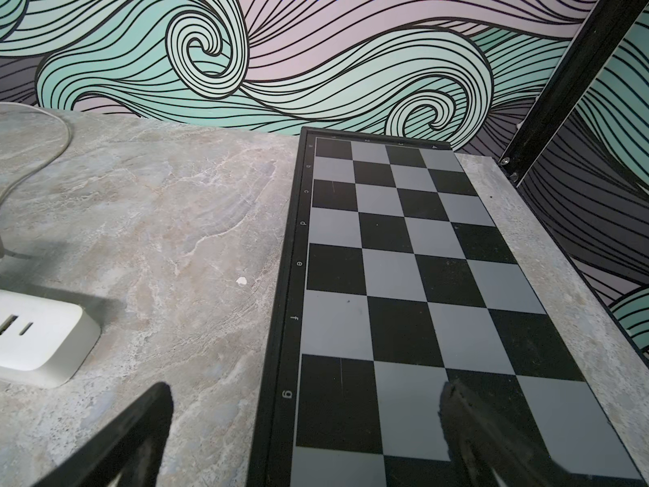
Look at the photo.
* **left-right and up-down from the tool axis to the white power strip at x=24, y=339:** left by 0.162 metres, then down by 0.031 metres
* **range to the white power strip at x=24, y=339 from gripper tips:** 0.174 metres
